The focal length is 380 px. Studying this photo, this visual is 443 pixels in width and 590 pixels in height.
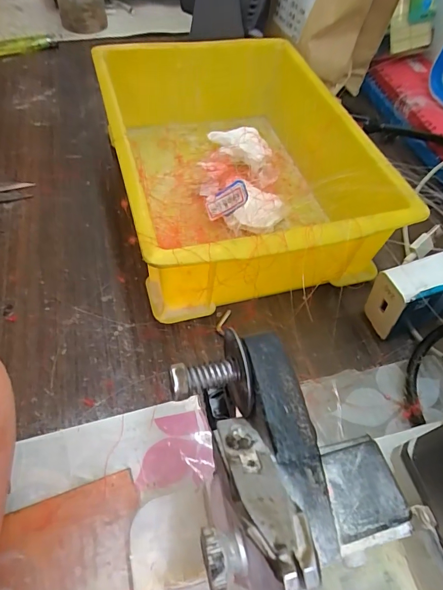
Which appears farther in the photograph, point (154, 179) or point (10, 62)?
point (10, 62)

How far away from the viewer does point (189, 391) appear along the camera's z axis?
0.10 meters

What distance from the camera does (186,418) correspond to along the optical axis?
0.23m

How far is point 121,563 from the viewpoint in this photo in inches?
7.18

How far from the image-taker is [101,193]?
32.6 cm

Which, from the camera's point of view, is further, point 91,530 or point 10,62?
point 10,62

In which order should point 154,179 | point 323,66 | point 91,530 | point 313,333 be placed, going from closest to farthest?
1. point 91,530
2. point 313,333
3. point 154,179
4. point 323,66

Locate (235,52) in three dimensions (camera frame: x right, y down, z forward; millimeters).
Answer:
(12, -217, 343)

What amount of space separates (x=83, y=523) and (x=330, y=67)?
44.6 cm

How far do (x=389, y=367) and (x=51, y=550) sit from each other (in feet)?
0.71

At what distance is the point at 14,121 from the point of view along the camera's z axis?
37.3 centimetres

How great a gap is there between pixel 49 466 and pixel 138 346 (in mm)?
83

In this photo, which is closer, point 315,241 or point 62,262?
point 315,241

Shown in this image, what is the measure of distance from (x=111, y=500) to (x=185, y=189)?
0.793 feet

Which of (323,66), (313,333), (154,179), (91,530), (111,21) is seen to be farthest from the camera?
(111,21)

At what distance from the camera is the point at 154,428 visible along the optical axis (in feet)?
0.73

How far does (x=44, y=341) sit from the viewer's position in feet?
0.81

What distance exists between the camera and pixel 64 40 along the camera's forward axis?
0.47 m

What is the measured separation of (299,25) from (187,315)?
1.130 ft

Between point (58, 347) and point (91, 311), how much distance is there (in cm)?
3.2

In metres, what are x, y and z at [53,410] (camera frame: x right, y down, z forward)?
(-0.097, 0.067, 0.223)

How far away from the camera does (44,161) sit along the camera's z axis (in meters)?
0.34

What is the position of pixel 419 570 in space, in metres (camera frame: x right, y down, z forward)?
(0.084, 0.117, 0.163)
